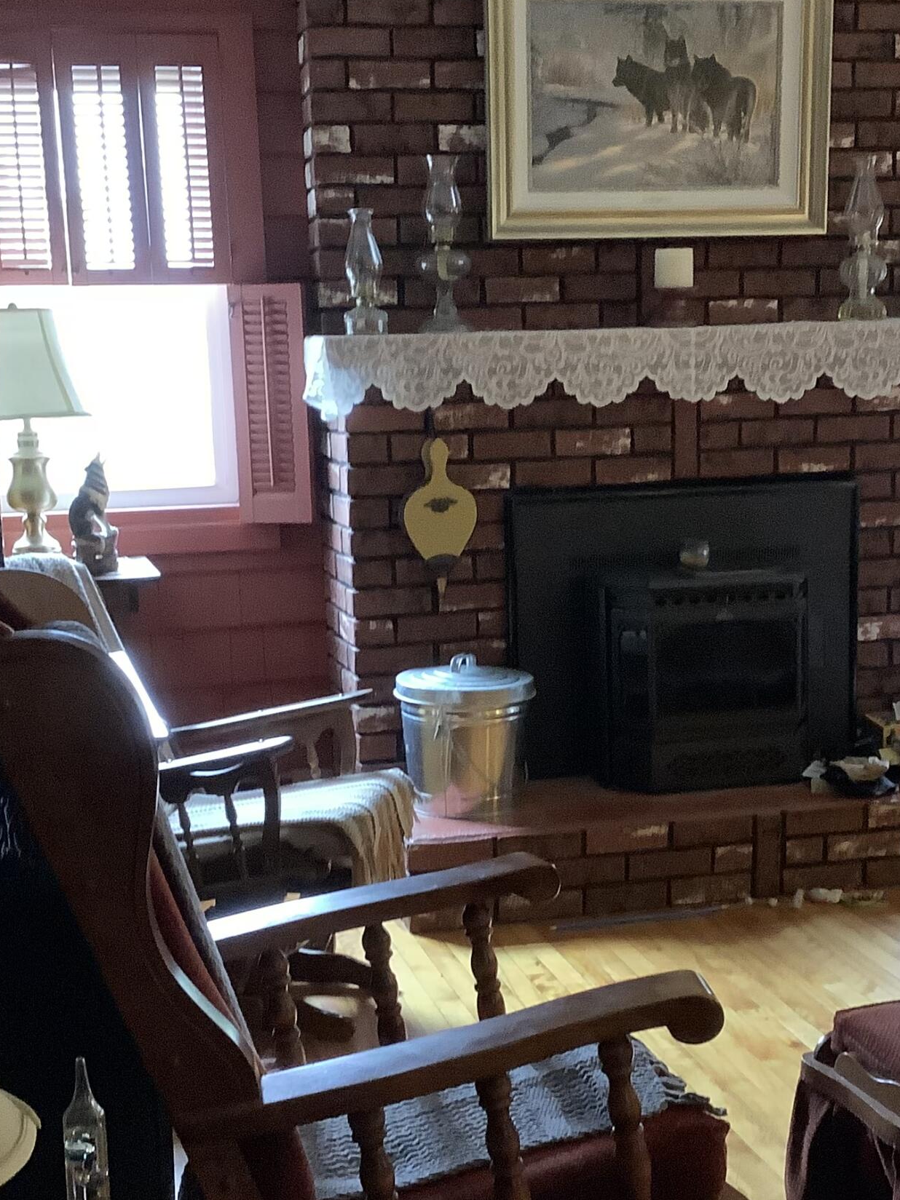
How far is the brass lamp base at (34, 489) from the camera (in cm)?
473.3
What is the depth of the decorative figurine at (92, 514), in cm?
493.9
